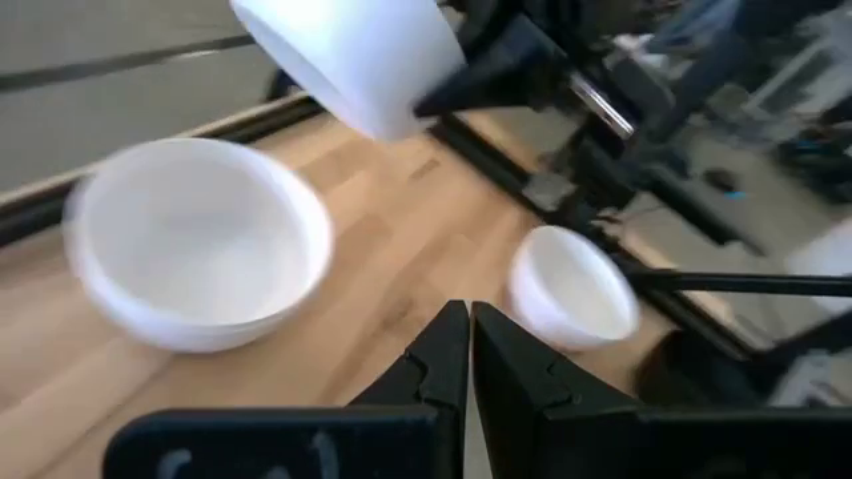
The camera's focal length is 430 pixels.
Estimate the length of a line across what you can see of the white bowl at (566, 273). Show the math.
Actual size ≈ 15.1 cm
Edges: (518, 253), (624, 338)
Size in the image = √((624 − 518)² + (338 − 253)²) = 136 px
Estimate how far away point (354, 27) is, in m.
0.201
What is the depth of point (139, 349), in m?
0.290
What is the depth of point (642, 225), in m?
0.911
